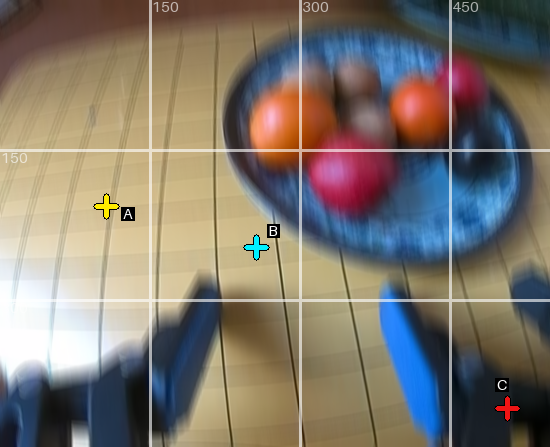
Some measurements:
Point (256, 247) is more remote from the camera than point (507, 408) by 86 mm.
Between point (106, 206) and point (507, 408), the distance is 162 mm.
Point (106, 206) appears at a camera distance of 152 mm.
